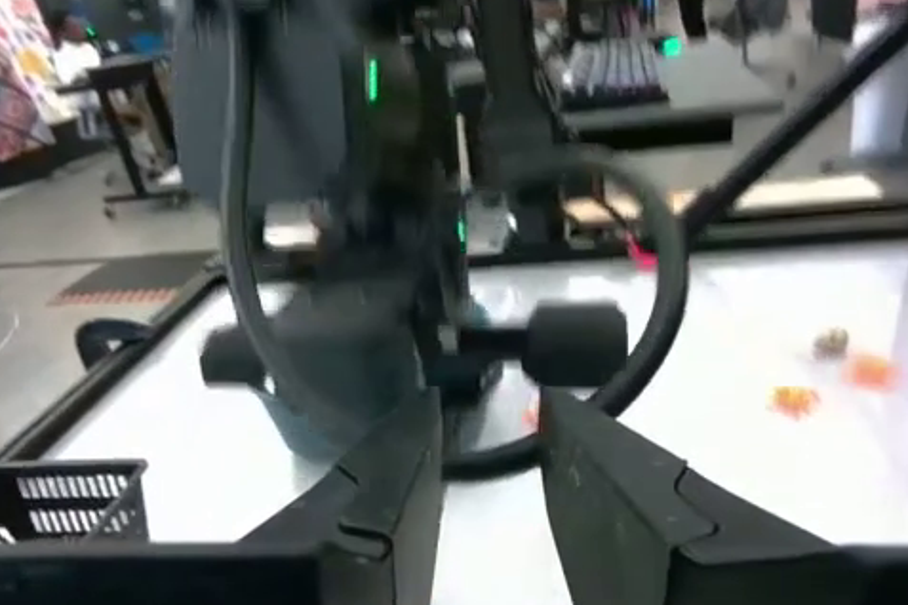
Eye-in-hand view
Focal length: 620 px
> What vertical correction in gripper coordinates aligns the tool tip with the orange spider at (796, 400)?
down 129mm
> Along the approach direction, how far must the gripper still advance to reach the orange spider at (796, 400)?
243mm
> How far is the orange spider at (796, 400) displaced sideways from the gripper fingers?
right 213mm
